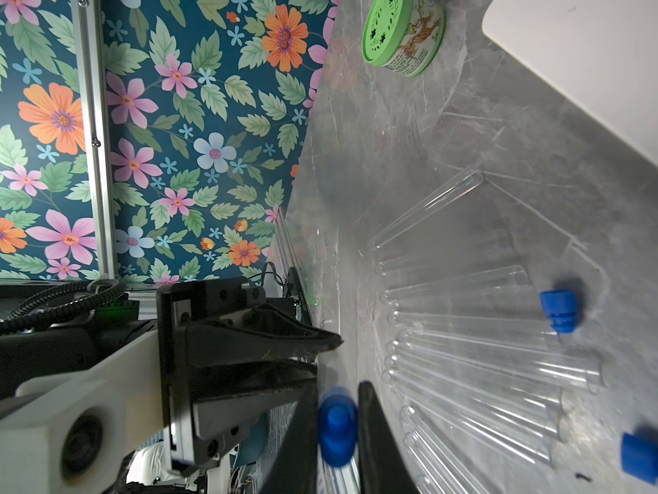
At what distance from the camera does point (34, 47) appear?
Around 46.2 cm.
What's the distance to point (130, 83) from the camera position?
The depth is 53.2 cm.
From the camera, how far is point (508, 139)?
The depth is 19.3 cm.
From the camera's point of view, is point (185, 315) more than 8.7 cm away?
yep
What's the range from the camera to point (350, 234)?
It's roughly 38.1 cm from the lens.
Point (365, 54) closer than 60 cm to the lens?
yep
